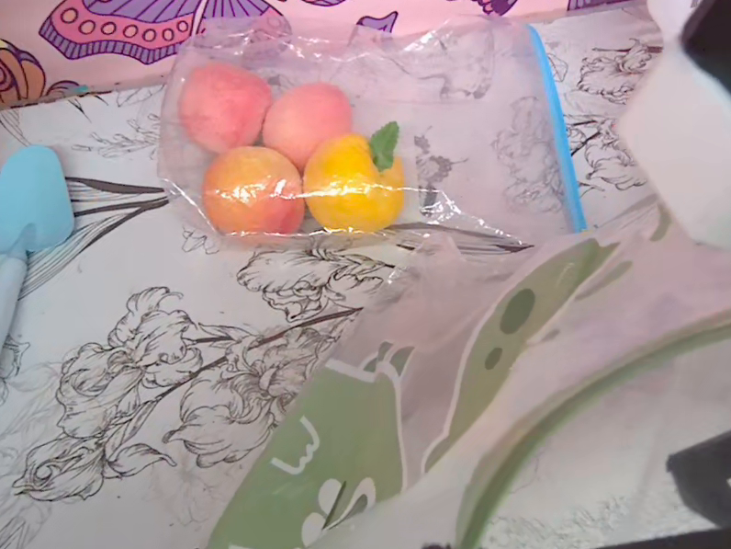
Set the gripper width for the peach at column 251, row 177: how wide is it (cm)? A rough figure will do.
7
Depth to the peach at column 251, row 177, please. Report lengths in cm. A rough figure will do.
42
